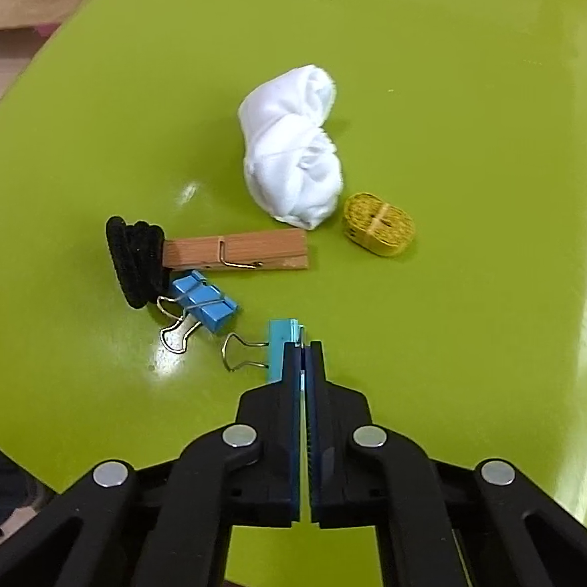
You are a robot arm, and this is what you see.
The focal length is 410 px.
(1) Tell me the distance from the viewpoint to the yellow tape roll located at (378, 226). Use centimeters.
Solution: 16.7 cm.
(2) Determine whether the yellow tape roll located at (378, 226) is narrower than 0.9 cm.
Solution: No.
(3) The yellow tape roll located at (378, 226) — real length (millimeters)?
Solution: 31 mm.
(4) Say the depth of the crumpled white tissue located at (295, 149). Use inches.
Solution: 6.1 in.
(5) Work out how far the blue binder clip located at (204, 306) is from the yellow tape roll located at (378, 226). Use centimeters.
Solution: 7.7 cm.
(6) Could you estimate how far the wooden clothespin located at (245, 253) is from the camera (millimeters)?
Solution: 165 mm.
